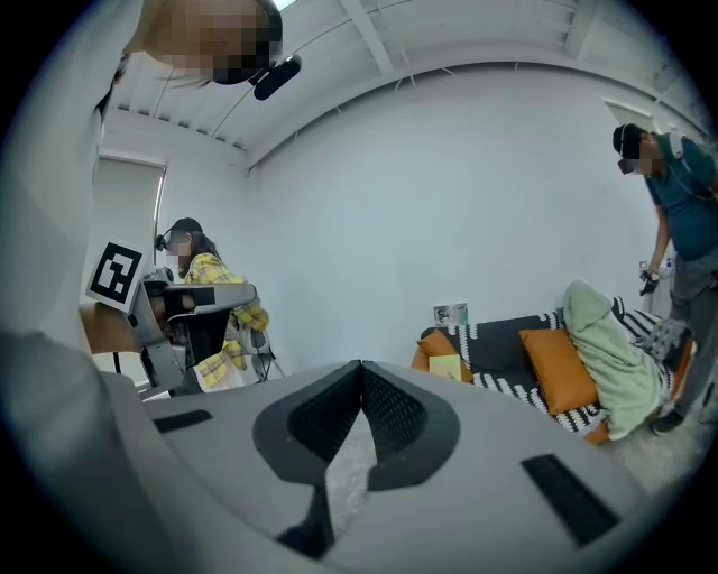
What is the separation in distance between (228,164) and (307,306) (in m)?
1.97

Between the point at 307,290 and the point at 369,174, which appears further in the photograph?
the point at 307,290

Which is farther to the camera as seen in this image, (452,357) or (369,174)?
(369,174)

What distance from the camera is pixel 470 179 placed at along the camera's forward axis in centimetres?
89.1

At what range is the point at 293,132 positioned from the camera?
134.9 centimetres

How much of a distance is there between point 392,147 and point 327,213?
29.18 inches

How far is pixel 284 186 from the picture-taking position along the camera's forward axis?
154.9cm

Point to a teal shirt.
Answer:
(684, 212)

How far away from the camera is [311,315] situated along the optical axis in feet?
4.79

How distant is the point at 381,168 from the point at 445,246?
744mm

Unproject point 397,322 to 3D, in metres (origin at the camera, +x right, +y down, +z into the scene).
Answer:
(0.262, 0.287, 1.148)

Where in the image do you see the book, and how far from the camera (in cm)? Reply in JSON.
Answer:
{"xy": [445, 366], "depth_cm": 72.6}

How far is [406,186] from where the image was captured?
3.516 feet

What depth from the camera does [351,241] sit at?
1262 mm

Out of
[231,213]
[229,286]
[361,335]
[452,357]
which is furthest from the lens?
[231,213]

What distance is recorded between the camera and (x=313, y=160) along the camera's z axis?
1.39 metres

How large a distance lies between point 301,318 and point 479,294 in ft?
4.73

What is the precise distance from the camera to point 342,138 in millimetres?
1255

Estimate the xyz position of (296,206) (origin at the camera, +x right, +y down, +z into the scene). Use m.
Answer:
(-0.603, -0.709, 1.481)
